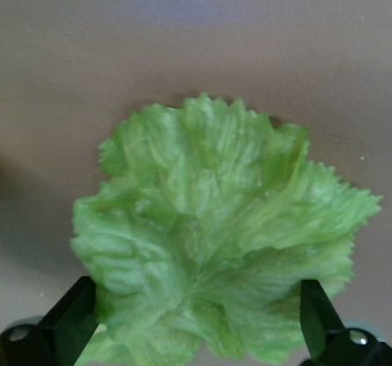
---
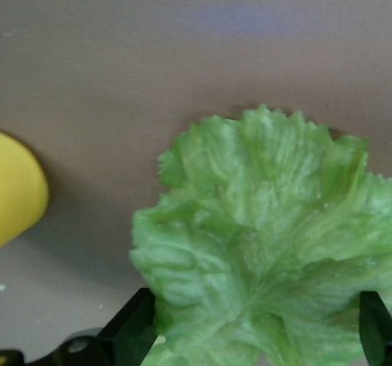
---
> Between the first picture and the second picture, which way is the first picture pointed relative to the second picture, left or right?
right
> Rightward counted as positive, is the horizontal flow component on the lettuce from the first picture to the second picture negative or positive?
positive
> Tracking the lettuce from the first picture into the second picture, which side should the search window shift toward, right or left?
right
